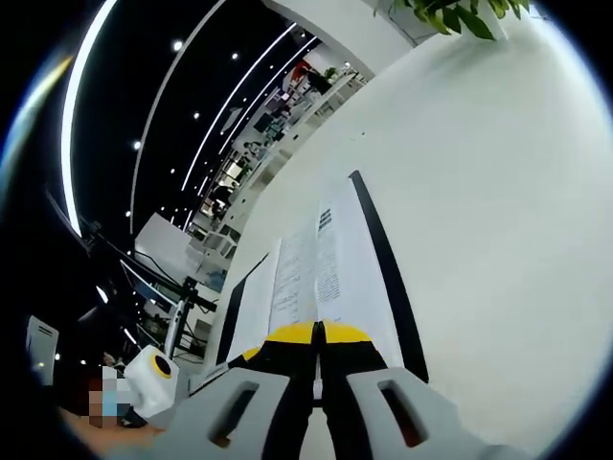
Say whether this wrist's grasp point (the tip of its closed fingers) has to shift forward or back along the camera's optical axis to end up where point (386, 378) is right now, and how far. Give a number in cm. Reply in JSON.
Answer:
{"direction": "back", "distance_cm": 7.2}

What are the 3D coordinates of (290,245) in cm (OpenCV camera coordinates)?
(-4.3, 2.1, 36.0)

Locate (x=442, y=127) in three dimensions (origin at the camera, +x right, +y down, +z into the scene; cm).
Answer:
(17.1, -14.3, 20.4)

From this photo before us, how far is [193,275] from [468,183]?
4.67m

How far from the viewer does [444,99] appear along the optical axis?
224 mm

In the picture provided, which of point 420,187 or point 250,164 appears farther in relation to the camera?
point 250,164

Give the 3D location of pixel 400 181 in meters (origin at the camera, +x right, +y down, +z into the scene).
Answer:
(0.105, -0.064, 0.225)

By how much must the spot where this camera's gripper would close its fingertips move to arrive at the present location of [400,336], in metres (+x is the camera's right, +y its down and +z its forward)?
(0.061, 0.015, 0.003)

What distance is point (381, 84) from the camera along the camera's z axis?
0.54 metres

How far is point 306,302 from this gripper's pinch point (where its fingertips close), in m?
0.11

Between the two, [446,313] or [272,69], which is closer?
[446,313]

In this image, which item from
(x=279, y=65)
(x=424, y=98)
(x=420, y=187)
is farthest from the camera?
(x=279, y=65)

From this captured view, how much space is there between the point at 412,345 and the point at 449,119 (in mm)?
276

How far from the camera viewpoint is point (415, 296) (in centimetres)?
14.0

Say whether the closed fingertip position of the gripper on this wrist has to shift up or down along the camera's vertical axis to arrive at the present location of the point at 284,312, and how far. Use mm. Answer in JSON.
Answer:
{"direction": "down", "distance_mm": 43}

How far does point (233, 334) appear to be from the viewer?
15.35 inches

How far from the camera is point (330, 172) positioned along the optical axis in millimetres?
430

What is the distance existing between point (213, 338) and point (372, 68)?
9.429 feet

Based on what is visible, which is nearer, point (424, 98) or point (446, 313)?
point (446, 313)

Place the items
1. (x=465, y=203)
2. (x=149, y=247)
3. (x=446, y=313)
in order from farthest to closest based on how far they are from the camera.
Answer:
(x=149, y=247)
(x=465, y=203)
(x=446, y=313)

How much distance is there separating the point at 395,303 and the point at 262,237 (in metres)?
0.50

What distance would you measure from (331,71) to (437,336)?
5752 millimetres

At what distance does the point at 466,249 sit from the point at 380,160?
0.690 feet

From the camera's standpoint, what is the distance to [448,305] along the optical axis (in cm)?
11.3

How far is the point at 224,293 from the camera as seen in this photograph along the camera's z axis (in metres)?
0.65

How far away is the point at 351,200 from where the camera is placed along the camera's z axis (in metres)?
0.28

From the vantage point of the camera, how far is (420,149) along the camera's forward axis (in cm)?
22.3
